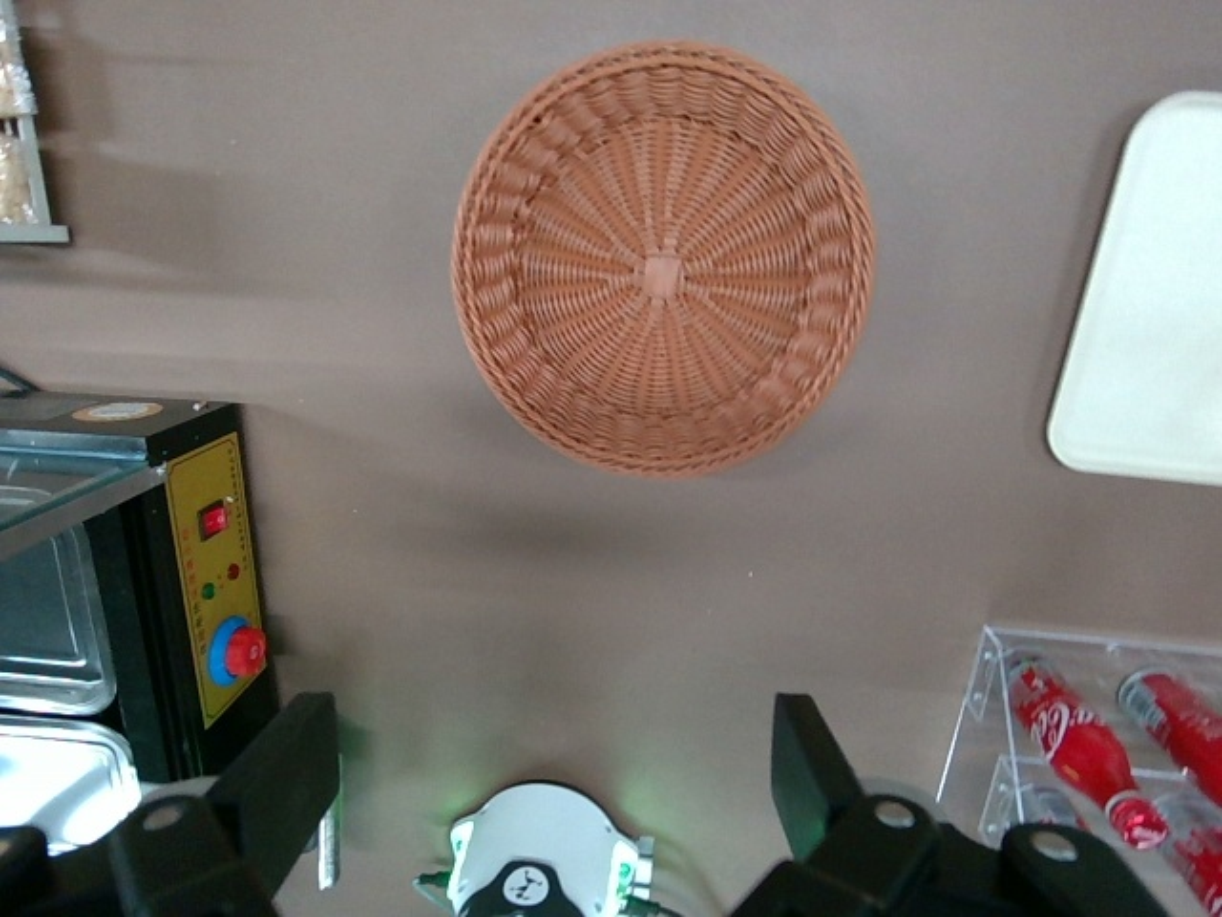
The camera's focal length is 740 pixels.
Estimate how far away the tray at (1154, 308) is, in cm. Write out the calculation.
Physical size ≈ 25.3 cm
Edges: (1133, 128), (1133, 476)
Size in the image = 476 - 128 = 348 px
Depth = focal length × physical size / size in the image = 740 × 25.3 / 348 = 53.8 cm
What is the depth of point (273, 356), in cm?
61.3
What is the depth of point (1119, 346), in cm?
54.9
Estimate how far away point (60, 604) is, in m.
0.585
